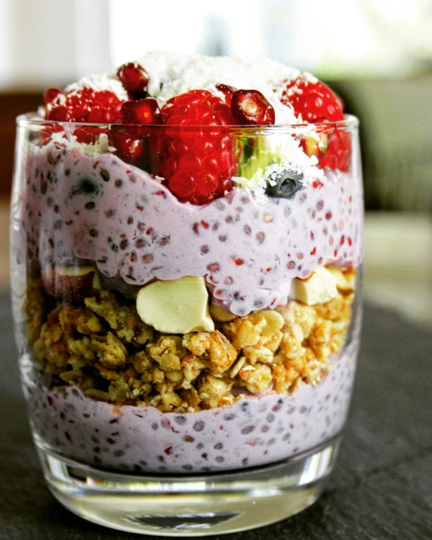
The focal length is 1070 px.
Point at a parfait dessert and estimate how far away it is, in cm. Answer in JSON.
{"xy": [187, 266], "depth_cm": 22.9}
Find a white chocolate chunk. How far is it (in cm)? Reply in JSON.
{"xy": [176, 306], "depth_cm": 22.8}
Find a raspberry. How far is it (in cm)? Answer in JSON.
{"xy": [196, 147], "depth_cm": 22.5}
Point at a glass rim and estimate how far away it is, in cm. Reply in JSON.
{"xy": [254, 130], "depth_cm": 22.8}
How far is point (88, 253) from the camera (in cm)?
23.6
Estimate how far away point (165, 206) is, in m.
0.228
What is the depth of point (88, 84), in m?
0.249
